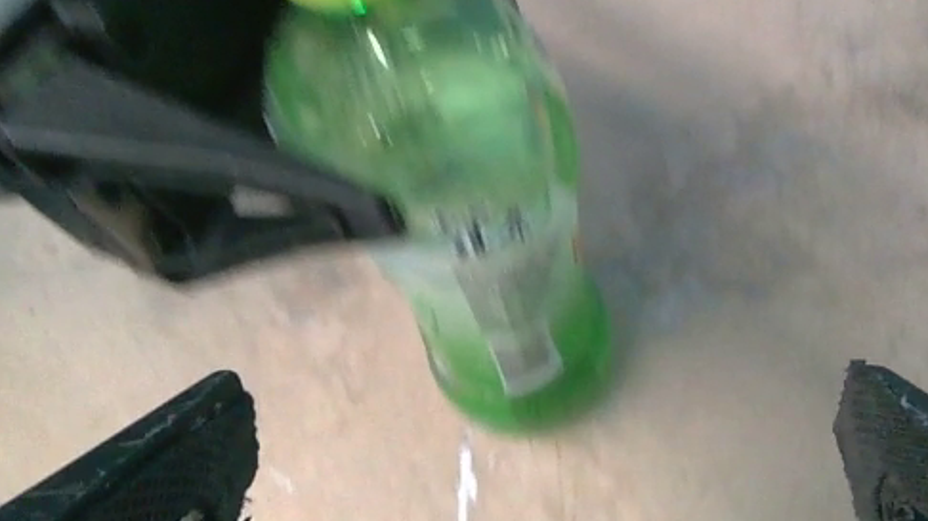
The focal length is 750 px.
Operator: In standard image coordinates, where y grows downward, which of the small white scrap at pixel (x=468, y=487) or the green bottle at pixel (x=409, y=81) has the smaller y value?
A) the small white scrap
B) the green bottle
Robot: B)
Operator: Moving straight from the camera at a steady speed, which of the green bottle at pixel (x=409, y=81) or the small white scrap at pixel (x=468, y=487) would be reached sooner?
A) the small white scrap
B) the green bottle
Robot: B)
